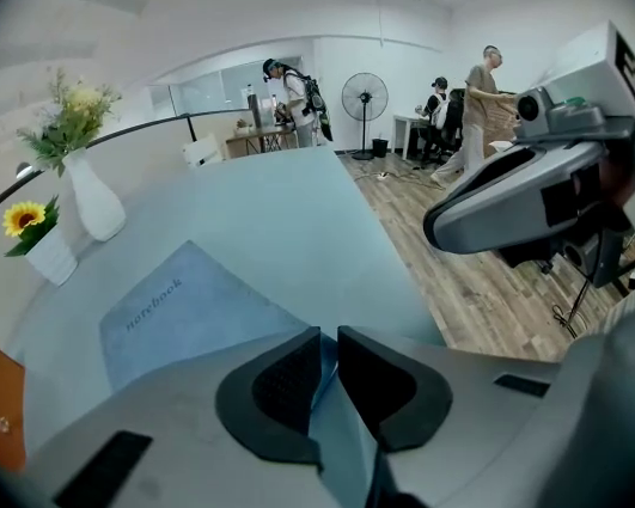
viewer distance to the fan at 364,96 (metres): 2.261
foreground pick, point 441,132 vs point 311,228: point 311,228
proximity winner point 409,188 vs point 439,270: point 439,270
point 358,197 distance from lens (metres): 0.273
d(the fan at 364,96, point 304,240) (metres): 3.362
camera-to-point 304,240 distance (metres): 0.206
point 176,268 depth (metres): 0.163
